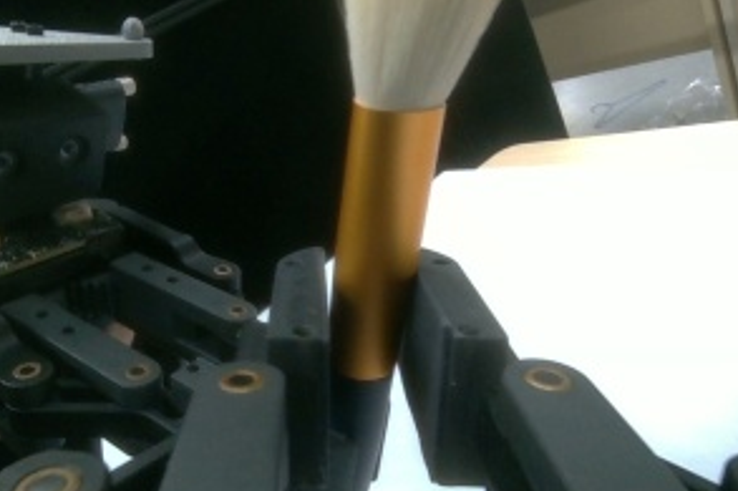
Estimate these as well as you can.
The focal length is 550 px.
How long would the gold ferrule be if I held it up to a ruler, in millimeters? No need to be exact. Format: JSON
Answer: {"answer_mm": 46}
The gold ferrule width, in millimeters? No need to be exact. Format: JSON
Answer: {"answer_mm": 13}
